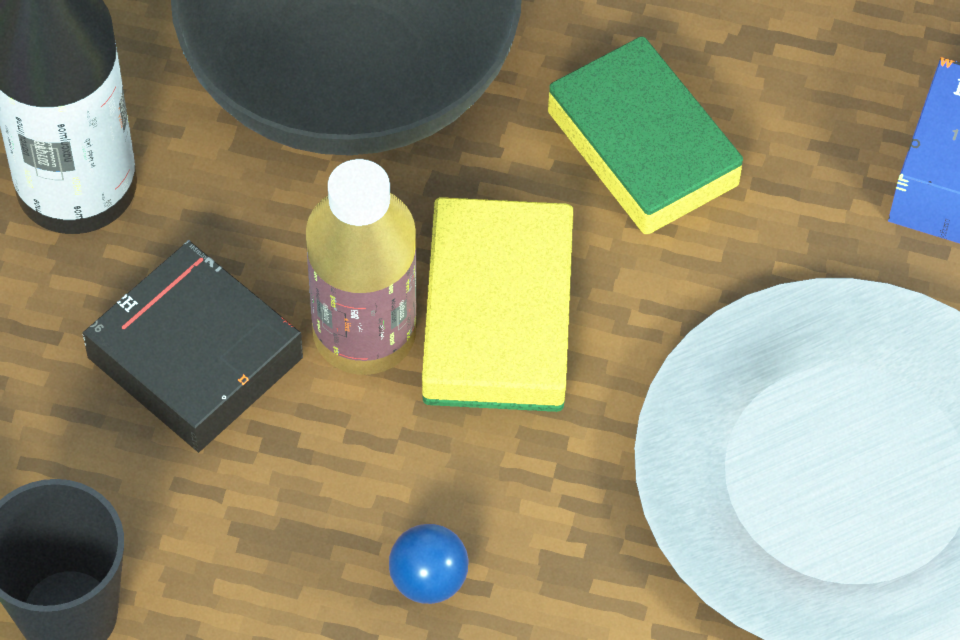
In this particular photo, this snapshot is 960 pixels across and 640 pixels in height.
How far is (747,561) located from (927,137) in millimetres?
257

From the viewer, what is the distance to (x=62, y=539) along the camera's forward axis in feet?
4.731

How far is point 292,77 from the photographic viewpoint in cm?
161.9

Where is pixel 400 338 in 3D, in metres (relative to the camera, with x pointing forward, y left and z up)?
(1.512, 0.041, -0.010)

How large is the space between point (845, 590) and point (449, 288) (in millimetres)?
259

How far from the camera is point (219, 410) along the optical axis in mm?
1490

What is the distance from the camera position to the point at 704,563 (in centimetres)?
146.2

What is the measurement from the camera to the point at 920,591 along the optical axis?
1.461 meters

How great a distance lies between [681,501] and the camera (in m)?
1.481

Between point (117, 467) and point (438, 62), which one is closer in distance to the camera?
point (117, 467)

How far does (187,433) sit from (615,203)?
0.270 meters

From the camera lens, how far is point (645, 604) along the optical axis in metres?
1.464

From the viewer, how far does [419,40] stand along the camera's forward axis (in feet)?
5.354

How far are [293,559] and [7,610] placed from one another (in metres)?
0.153

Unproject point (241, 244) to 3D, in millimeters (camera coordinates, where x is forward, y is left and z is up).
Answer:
(1568, 128, 41)

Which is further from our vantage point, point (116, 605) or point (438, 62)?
point (438, 62)
